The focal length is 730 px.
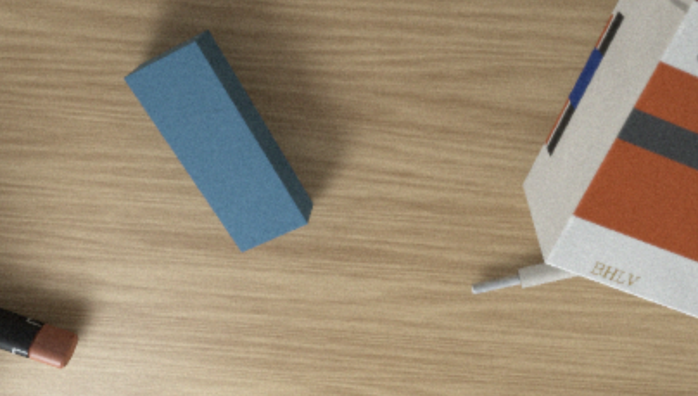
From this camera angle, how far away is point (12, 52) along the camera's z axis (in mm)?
246

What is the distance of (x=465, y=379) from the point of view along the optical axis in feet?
0.95

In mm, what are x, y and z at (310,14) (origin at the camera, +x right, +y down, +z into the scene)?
(-11, -57, 231)

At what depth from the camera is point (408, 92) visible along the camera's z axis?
23.9cm

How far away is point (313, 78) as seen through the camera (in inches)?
9.45

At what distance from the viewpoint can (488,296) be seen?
0.888 feet

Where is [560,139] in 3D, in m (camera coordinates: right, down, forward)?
(0.067, -0.019, 0.226)

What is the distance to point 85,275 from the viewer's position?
28.3 centimetres

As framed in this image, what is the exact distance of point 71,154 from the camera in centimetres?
26.1

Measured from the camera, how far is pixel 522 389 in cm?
28.9

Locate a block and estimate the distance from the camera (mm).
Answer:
[222,140], 236 mm

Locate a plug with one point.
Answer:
[524, 277]
